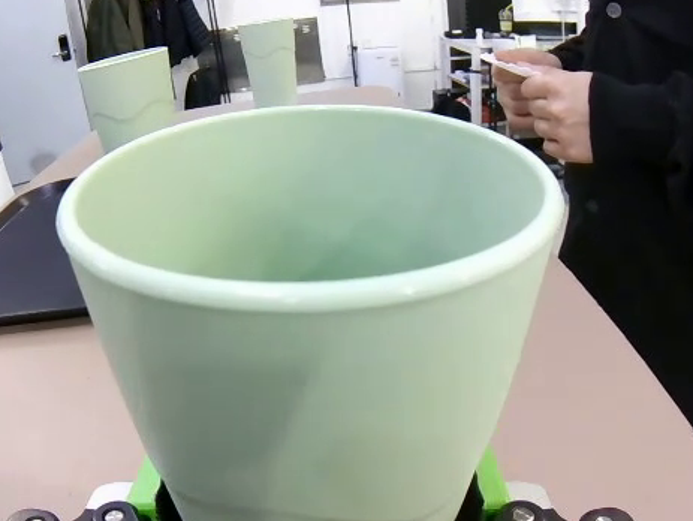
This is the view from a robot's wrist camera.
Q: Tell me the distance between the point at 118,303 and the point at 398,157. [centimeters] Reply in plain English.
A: The Euclidean distance from the point at 118,303 to the point at 398,157 measures 7.3 centimeters.
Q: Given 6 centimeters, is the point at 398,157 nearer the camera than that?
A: No
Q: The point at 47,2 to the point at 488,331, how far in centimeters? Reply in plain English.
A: A string stretched from the point at 47,2 to the point at 488,331 would measure 451.0 centimeters.
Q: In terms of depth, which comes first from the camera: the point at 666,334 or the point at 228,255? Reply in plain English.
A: Comparing the point at 666,334 and the point at 228,255, the smaller distance from the camera belongs to the point at 228,255.
